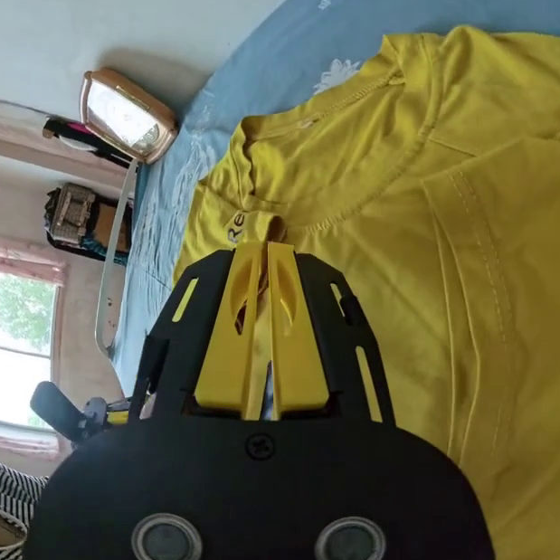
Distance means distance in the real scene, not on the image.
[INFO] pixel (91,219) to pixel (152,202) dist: 1.882 m
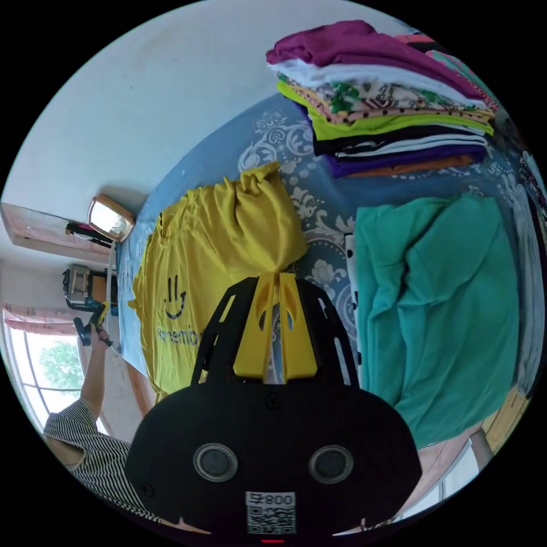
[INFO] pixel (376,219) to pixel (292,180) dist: 0.211 m
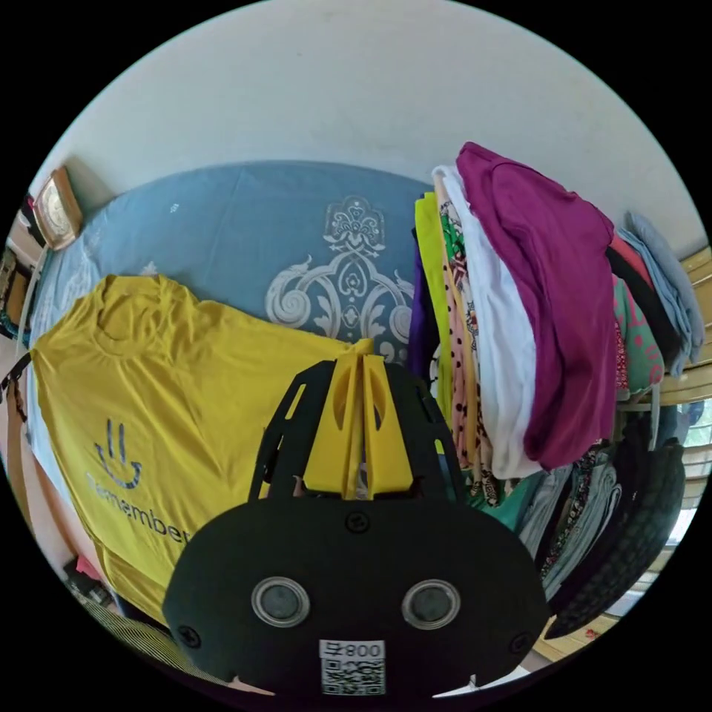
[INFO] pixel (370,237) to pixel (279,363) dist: 0.278 m
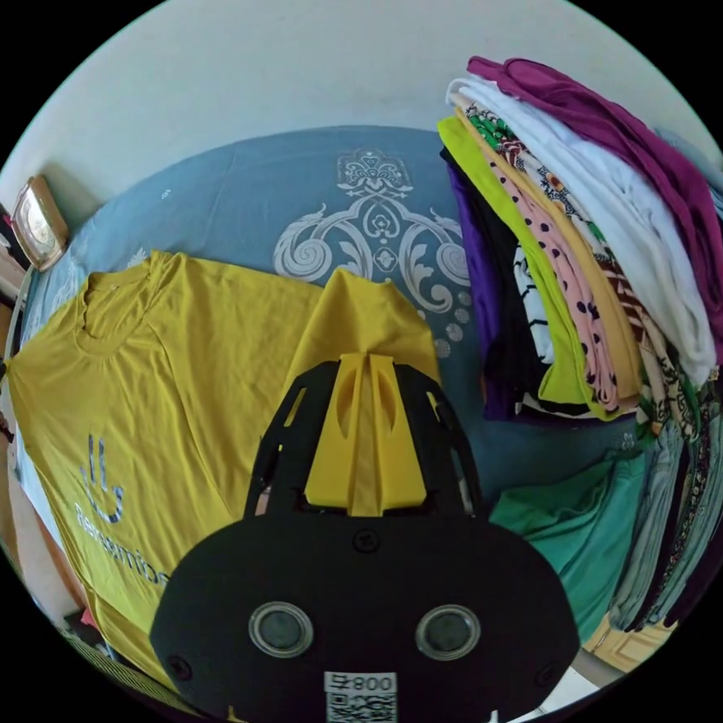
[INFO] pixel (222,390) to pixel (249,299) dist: 0.108 m
